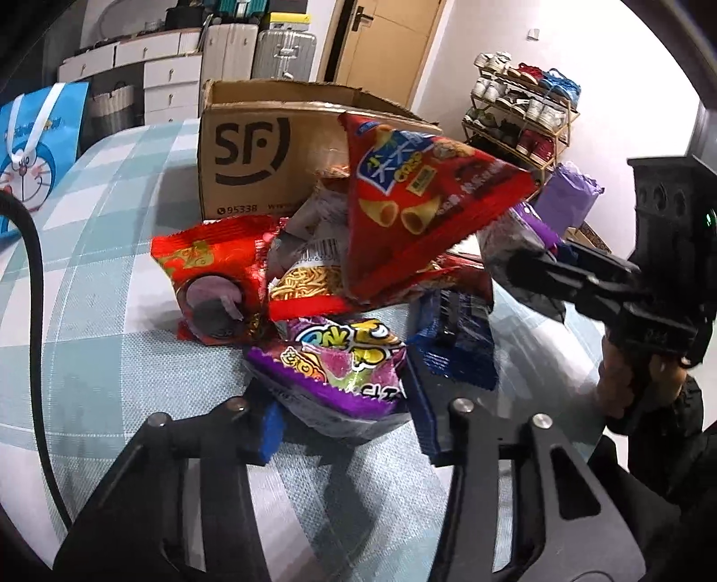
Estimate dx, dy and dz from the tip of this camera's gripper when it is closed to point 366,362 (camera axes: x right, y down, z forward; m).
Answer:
(0.007, -0.002, -0.023)

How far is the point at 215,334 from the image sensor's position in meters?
0.177

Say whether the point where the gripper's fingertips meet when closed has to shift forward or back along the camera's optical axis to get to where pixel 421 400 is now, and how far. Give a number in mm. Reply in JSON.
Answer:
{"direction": "back", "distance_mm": 48}

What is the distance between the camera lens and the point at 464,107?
2154mm

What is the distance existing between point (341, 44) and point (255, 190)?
2751 mm

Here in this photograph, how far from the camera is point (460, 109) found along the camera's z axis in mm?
2203

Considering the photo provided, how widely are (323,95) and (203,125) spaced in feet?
0.848

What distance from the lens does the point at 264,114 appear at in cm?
19.0

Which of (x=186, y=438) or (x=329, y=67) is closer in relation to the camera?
(x=186, y=438)

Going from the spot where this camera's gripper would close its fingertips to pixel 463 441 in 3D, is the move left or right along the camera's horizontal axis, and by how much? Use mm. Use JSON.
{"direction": "right", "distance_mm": 32}

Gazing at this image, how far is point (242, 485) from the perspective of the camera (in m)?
0.049

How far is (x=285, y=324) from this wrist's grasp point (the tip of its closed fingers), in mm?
34

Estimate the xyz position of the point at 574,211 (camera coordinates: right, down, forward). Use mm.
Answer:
(1409, -440, 1269)

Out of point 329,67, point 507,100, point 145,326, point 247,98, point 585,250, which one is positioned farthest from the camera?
point 329,67

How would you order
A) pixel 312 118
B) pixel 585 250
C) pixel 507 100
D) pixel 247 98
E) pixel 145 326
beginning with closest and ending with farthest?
1. pixel 585 250
2. pixel 145 326
3. pixel 312 118
4. pixel 247 98
5. pixel 507 100

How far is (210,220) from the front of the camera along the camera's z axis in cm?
24.7

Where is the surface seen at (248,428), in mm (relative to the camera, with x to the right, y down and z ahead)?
(-31, 45, 72)

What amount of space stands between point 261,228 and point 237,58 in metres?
2.219

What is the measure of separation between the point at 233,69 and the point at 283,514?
2379mm

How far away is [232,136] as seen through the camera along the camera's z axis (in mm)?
193

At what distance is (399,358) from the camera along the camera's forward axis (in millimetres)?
111

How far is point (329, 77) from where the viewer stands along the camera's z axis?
86.59 inches

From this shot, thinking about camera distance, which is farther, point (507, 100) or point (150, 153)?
point (507, 100)

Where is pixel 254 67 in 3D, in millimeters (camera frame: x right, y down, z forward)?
(-726, -1618, 1526)

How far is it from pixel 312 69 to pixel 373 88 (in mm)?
663

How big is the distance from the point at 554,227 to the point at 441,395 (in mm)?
1932

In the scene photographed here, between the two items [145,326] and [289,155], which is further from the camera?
[289,155]
